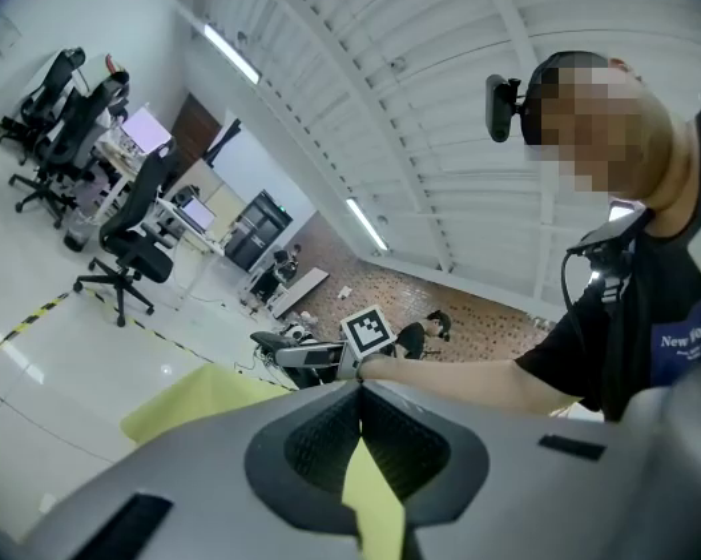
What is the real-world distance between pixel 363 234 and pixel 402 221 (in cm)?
136.8

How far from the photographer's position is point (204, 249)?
465.1 cm

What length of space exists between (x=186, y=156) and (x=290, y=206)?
176.47 inches

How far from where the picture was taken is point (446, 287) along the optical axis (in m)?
3.204

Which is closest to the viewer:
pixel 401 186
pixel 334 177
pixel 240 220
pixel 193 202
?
pixel 193 202

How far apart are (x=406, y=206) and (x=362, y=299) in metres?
2.094

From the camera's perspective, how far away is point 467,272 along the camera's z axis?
314.8cm

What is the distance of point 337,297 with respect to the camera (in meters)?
4.743

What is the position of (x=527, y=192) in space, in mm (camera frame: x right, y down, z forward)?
(1715, -860, 1470)

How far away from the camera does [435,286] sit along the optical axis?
3351 millimetres

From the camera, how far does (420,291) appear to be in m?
3.477

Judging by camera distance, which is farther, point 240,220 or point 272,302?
point 240,220

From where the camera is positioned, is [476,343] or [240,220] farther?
[240,220]

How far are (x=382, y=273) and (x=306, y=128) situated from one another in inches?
123.92

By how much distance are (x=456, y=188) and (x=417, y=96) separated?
1104 millimetres

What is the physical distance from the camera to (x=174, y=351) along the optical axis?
116.1 centimetres

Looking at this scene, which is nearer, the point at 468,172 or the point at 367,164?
the point at 468,172

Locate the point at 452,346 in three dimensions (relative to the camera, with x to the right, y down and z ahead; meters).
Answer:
(1.448, 0.948, 2.580)

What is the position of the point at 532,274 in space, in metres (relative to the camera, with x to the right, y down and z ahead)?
(2.471, -0.072, 2.155)

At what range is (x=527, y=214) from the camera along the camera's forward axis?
1653mm

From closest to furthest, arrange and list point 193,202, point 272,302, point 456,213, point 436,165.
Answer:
point 193,202, point 436,165, point 456,213, point 272,302

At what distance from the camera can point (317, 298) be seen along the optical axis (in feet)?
16.998

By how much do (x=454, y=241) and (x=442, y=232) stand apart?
23.7 cm
